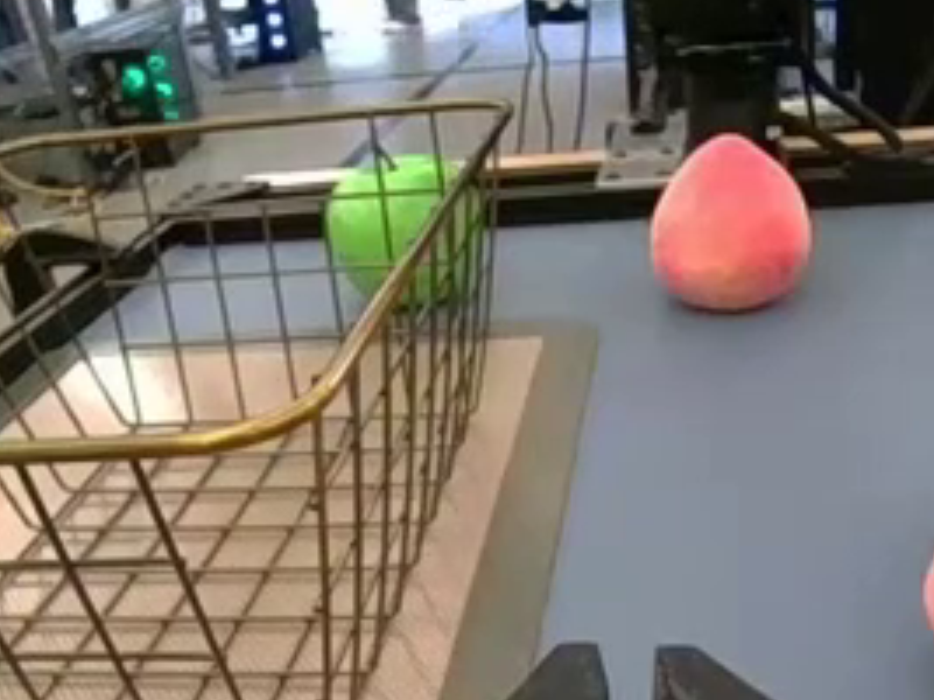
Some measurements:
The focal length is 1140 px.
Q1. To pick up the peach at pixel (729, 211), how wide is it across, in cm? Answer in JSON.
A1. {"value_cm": 7.9}

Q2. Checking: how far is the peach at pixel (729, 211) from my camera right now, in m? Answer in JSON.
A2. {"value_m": 0.537}

